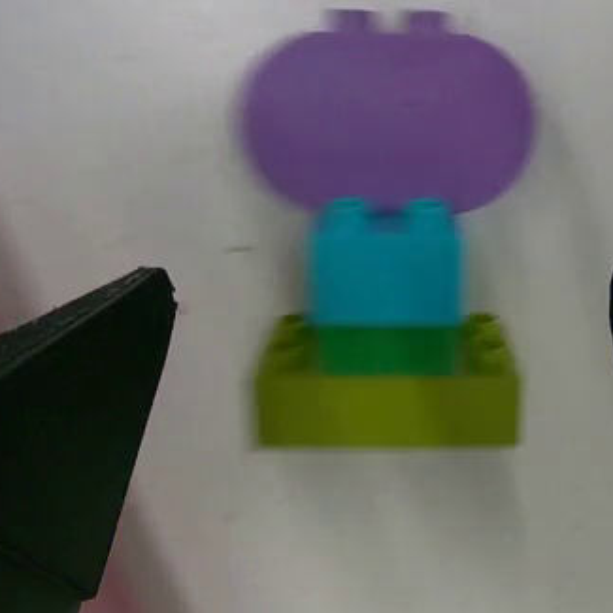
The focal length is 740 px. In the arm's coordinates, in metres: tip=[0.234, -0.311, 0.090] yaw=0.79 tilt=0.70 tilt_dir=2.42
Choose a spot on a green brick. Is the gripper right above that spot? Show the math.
Green brick: at (347, 349)
Where the gripper would land: (386, 282)
Gap right in the image ≈ -0.009 m
Gap up in the image ≈ -0.016 m
Image right, in the arm's axes = (cos(yaw), sin(yaw)) = (cos(0.79), sin(0.79)) = (0.704, 0.710)
Image up, in the arm's axes = (-sin(yaw), cos(yaw)) = (-0.710, 0.704)
Move = gap right · image right + gap up · image up = -0.009 · (0.704, 0.710) + (-0.016) · (-0.710, 0.704) = (0.005, -0.018) m
Goal = tip + move = (0.234, -0.311) + (0.005, -0.018) = (0.239, -0.329) m
Distance to move = √(0.005² + (-0.018)²) = 0.019 m
Lined up (within 0.02 m)? 0.019 < 0.02, so yes
